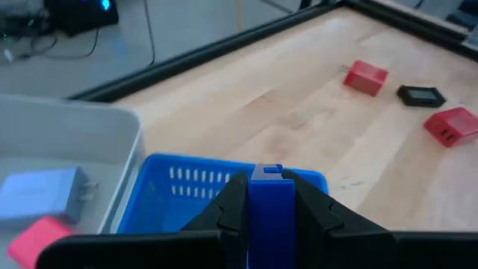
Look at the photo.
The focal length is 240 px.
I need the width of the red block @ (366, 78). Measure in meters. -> 0.052 meters
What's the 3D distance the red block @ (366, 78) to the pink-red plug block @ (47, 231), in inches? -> 16.8 inches
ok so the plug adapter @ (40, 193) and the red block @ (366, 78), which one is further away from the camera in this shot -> the red block
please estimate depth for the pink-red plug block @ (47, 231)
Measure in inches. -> 7.0 inches
